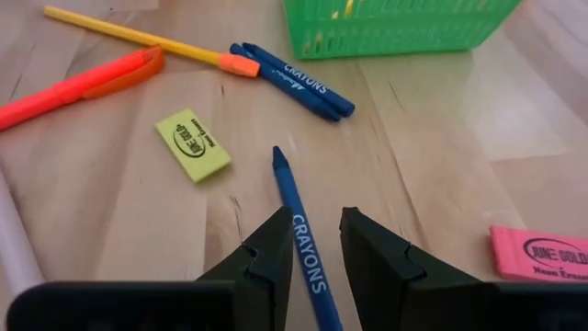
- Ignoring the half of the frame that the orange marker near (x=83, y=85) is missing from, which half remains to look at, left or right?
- Left
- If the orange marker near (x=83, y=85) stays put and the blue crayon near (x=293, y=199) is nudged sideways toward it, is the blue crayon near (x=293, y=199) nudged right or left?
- Left
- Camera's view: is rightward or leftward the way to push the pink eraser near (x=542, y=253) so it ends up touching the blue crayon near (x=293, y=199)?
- Leftward
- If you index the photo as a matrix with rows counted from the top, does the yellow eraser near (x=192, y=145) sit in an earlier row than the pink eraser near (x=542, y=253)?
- Yes
